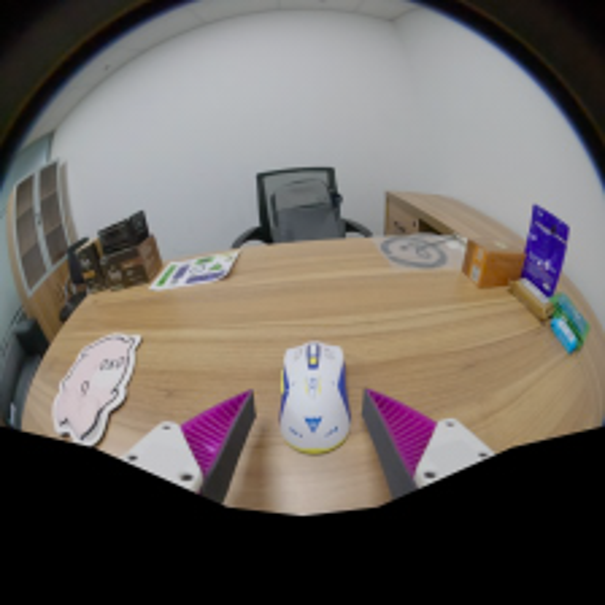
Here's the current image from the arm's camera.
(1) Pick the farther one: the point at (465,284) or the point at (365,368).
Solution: The point at (465,284)
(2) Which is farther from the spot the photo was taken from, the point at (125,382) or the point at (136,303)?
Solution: The point at (136,303)
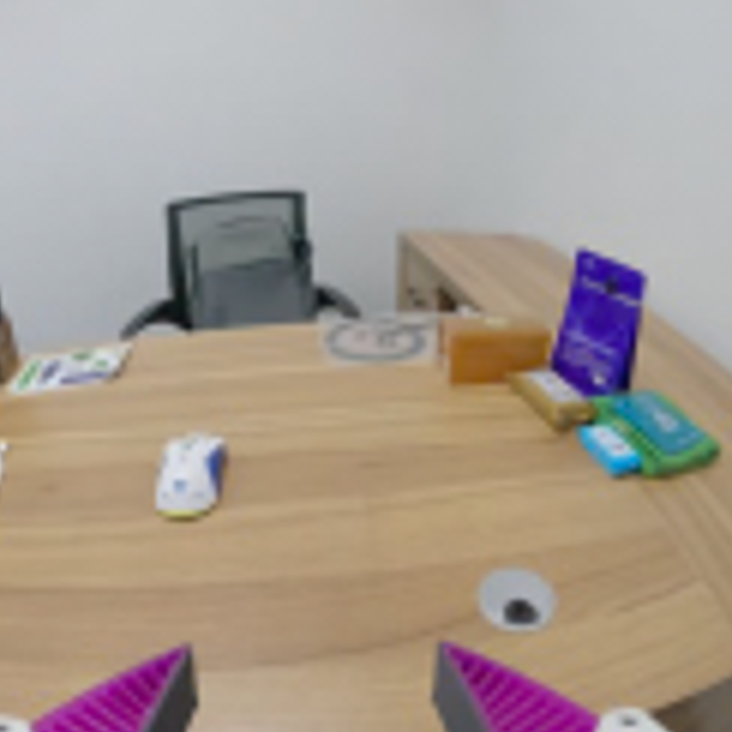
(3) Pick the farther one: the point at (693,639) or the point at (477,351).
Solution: The point at (477,351)
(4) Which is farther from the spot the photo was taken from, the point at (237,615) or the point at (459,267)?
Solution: The point at (459,267)
